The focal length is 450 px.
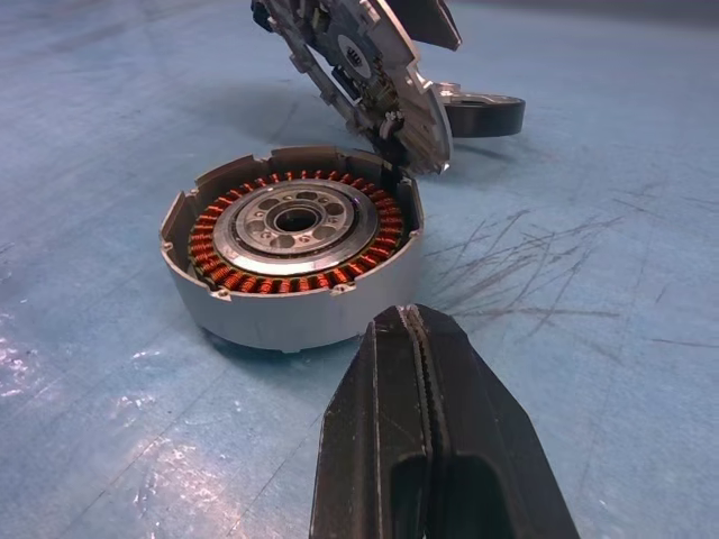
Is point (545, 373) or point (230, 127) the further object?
point (230, 127)

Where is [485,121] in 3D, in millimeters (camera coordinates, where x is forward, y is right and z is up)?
(212, 63, 71)

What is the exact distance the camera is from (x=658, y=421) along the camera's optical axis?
0.431 ft

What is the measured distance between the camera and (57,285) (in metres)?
0.184

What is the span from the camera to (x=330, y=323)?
0.137 meters

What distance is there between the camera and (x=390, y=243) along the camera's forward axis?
157 millimetres

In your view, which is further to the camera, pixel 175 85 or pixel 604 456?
pixel 175 85

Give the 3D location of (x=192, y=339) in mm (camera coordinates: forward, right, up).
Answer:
(161, -59, -26)

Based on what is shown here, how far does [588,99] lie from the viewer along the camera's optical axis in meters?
0.296

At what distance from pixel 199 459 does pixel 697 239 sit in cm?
21.3

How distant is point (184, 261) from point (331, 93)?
89 mm

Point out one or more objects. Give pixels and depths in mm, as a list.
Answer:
- motor housing (294, 254): 150 mm

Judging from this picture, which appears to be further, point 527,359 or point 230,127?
point 230,127

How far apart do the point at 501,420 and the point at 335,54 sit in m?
0.142

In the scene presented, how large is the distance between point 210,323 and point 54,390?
2.27 inches

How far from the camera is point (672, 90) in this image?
302 millimetres

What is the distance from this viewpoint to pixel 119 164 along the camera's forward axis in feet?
0.852

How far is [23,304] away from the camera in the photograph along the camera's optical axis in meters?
0.176
